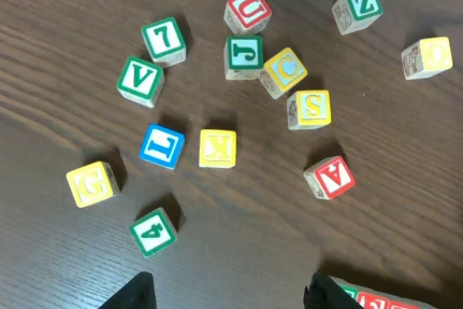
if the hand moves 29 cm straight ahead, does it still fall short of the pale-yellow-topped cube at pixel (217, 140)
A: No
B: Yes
A
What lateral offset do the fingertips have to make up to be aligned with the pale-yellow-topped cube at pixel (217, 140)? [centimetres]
0.9 cm left
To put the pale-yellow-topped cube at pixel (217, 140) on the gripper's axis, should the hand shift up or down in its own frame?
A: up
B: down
B
